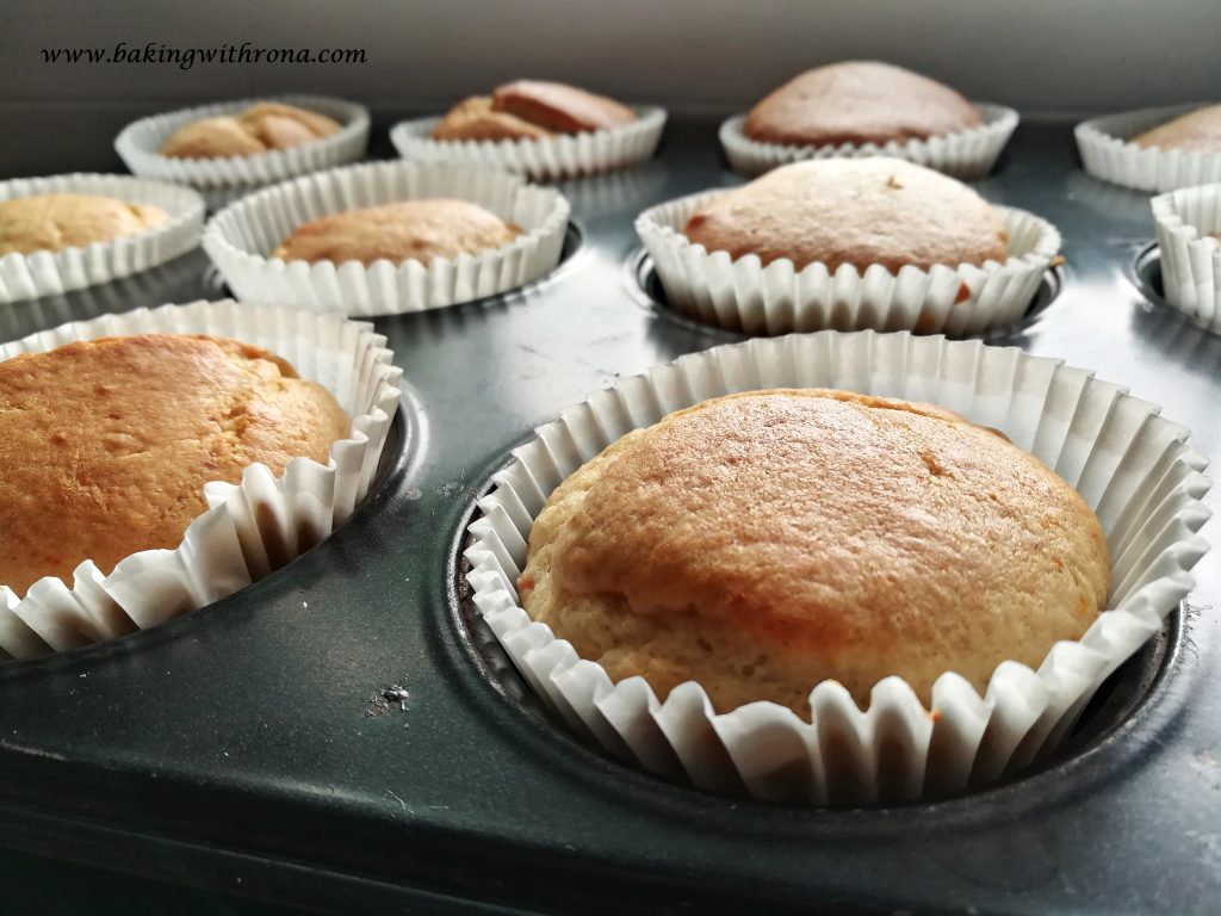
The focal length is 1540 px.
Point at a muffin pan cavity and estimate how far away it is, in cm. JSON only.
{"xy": [630, 769], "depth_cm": 14.5}
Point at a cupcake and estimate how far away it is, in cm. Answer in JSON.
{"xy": [837, 564], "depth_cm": 14.7}
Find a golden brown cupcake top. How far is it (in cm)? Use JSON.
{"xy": [812, 551], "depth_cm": 14.9}
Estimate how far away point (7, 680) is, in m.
0.163
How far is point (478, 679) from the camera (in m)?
0.157
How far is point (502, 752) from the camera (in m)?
0.148
